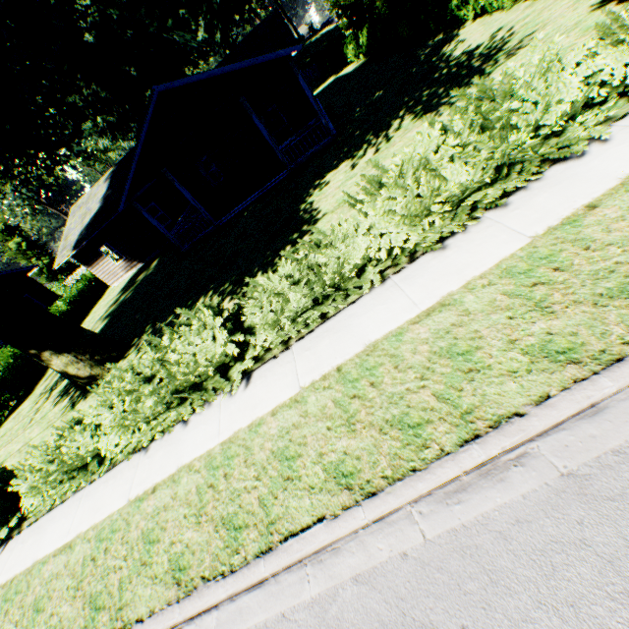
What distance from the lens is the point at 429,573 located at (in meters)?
2.79

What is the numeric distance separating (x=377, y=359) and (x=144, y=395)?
13.8 feet

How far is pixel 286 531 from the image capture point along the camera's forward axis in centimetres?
368

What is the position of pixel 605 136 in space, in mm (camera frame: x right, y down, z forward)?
(4170, -2552, 4500)

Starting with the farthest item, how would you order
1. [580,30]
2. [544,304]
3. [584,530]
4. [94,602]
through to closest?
[580,30]
[94,602]
[544,304]
[584,530]

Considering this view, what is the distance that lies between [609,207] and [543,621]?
4436 millimetres

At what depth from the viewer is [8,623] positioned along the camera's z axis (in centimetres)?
554

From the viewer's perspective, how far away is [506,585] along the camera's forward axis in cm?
247

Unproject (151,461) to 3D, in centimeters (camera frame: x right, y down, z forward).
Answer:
(-321, 290, 620)

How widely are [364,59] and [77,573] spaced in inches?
1332

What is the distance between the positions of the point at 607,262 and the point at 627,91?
13.5 feet

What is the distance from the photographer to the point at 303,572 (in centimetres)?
340

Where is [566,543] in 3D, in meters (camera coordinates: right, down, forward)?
(1.95, 1.77, 2.43)

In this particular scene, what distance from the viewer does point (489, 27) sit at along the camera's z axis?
1195 cm

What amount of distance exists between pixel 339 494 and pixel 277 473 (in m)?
1.05

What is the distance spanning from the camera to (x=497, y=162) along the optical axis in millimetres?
4910

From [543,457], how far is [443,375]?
120 centimetres

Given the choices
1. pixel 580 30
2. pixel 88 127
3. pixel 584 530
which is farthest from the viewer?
pixel 88 127

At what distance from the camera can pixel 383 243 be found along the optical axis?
5422mm

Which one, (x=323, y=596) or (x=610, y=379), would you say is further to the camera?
(x=323, y=596)

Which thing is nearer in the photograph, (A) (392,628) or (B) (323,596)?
(A) (392,628)

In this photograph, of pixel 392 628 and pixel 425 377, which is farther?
pixel 425 377

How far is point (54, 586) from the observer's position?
546 cm
